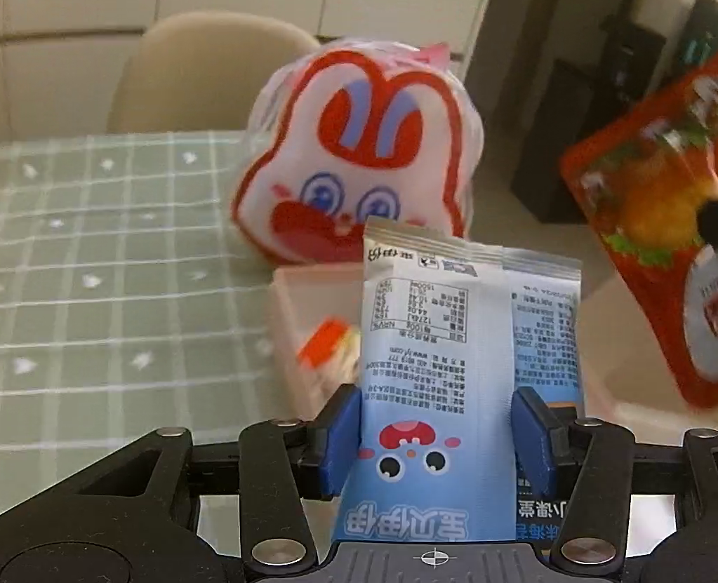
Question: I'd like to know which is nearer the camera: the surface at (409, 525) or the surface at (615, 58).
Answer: In the depth comparison of the surface at (409, 525) and the surface at (615, 58), the closer one is the surface at (409, 525).

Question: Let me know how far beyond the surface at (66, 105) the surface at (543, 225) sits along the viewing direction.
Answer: The range offset of the surface at (543, 225) beyond the surface at (66, 105) is 110.4 cm.

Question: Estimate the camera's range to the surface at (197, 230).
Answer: The estimated depth of the surface at (197, 230) from the camera is 50.5 cm.

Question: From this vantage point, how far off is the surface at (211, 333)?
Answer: From the lens, the surface at (211, 333) is about 41.0 cm away.

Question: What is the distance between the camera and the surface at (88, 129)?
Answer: The distance from the camera to the surface at (88, 129) is 120.0 cm.

